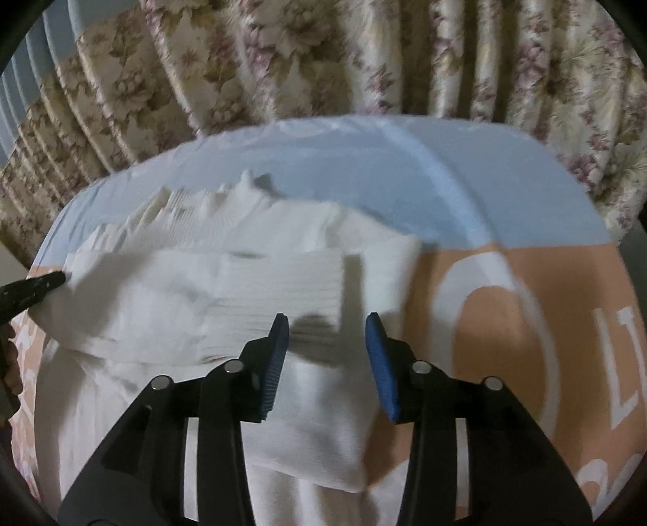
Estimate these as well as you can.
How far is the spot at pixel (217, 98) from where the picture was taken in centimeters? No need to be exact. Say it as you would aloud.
Forty-seven centimetres
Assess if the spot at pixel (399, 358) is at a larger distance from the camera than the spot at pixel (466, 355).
Nope
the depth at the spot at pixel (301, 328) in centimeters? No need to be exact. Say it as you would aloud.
Thirteen centimetres
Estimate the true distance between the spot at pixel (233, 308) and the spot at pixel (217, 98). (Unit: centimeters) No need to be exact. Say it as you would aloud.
Fifty-six centimetres
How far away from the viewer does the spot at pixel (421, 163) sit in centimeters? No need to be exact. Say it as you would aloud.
Twenty-two centimetres
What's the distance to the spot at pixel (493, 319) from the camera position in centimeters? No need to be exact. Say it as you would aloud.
Thirteen centimetres
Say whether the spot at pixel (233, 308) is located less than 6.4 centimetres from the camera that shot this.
Nope
